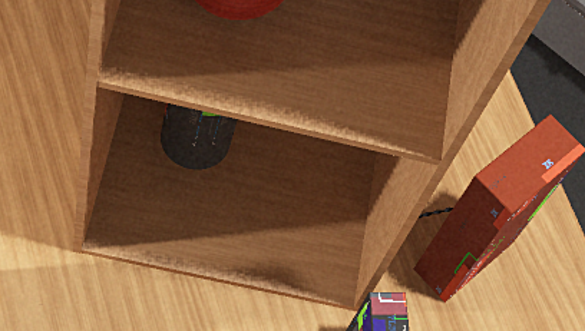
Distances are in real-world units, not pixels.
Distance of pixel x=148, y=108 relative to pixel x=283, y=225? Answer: Around 0.157 metres.
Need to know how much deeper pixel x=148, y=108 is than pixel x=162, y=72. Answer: Around 0.287 metres.
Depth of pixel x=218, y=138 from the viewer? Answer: Around 1.038 metres.
